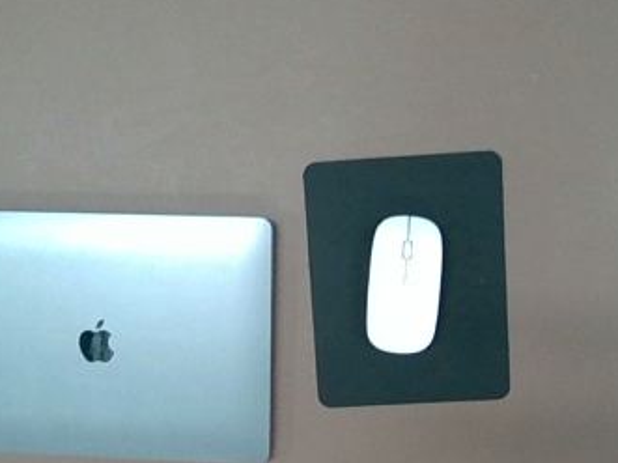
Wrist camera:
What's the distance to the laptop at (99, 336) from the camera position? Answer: 62.1 cm
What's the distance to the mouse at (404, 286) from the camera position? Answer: 59.3 cm
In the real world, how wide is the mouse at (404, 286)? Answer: 6.1 cm
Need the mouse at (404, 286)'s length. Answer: 11.5 cm
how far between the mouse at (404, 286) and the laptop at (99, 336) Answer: 26.4 cm
